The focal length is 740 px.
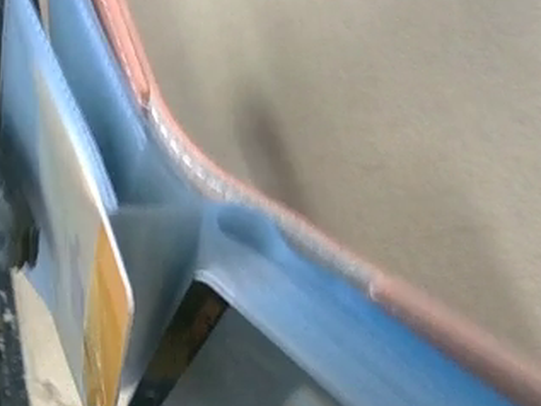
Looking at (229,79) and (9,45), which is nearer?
(9,45)

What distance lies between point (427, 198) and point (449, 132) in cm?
1.8

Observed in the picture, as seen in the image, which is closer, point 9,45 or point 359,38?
point 9,45

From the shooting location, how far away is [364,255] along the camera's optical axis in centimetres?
22.2

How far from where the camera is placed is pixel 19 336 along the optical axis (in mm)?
323

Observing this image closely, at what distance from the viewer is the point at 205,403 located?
0.803 feet

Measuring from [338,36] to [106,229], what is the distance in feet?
0.468

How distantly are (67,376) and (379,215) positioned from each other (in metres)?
0.150

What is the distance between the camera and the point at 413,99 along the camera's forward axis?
221 millimetres

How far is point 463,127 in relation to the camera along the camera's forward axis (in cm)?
21.1

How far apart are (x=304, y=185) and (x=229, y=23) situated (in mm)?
71

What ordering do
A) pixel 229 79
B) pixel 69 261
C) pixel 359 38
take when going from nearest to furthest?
pixel 69 261 → pixel 359 38 → pixel 229 79

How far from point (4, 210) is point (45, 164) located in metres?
0.019

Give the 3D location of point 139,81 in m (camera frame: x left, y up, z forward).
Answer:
(0.023, 0.021, 0.129)

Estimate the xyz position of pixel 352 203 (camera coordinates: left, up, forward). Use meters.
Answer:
(-0.023, -0.001, 0.226)

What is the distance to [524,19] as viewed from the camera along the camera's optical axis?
20.6cm

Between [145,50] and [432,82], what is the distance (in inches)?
4.98

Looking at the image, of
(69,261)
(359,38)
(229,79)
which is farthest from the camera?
(229,79)

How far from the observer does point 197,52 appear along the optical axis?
11.01 inches

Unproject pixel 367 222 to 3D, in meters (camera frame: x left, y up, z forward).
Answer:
(-0.027, -0.006, 0.222)

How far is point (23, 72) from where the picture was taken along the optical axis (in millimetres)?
140

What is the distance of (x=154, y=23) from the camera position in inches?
11.74
